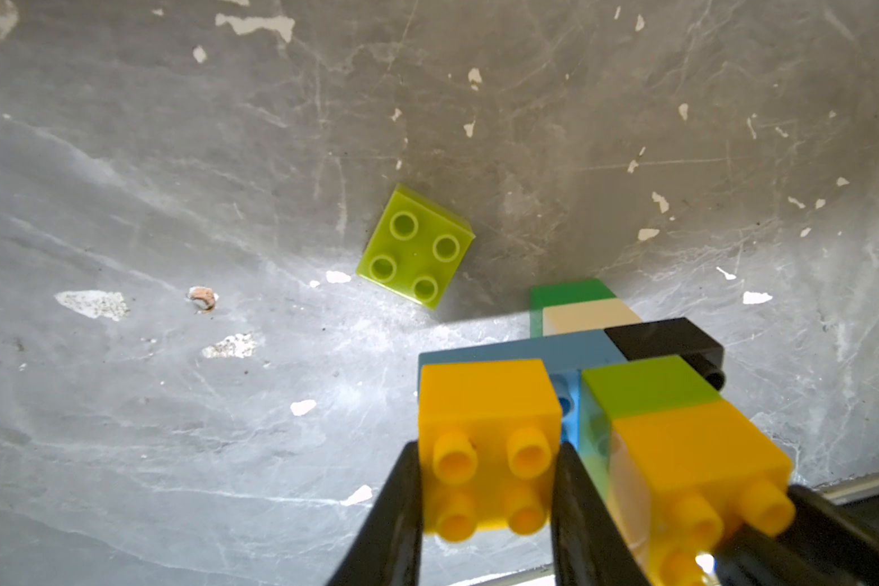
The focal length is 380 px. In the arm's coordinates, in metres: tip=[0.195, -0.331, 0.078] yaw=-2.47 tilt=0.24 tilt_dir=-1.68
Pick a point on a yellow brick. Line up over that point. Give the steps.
Yellow brick: at (490, 413)
Going straight down, the gripper lands at: (480, 467)
Gap right in the image ≈ 0.001 m
Gap up in the image ≈ 0.019 m
Image right, in the arm's axes = (cos(yaw), sin(yaw)) = (cos(-2.47), sin(-2.47)) = (-0.783, -0.622)
Image up, in the arm's axes = (-sin(yaw), cos(yaw)) = (0.622, -0.783)
Move = gap right × image right + gap up × image up = 0.001 × (-0.783, -0.622) + 0.019 × (0.622, -0.783) = (0.011, -0.015) m
Target = tip + move = (0.195, -0.331) + (0.011, -0.015) = (0.206, -0.346) m
Distance to move = √(0.011² + (-0.015)²) = 0.019 m
Already lined up (within 0.02 m)? 0.019 < 0.02, so yes
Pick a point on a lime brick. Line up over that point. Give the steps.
Lime brick: at (423, 238)
Going straight down, the gripper lands at: (480, 467)
Gap right in the image ≈ -0.011 m
Gap up in the image ≈ 0.042 m
Image right, in the arm's axes = (cos(yaw), sin(yaw)) = (cos(-2.47), sin(-2.47)) = (-0.783, -0.622)
Image up, in the arm's axes = (-sin(yaw), cos(yaw)) = (0.622, -0.783)
Move = gap right × image right + gap up × image up = -0.011 × (-0.783, -0.622) + 0.042 × (0.622, -0.783) = (0.035, -0.026) m
Target = tip + move = (0.195, -0.331) + (0.035, -0.026) = (0.230, -0.357) m
Distance to move = √(0.035² + (-0.026)²) = 0.044 m
Already lined up (within 0.02 m)? 0.044 ≥ 0.02, so no
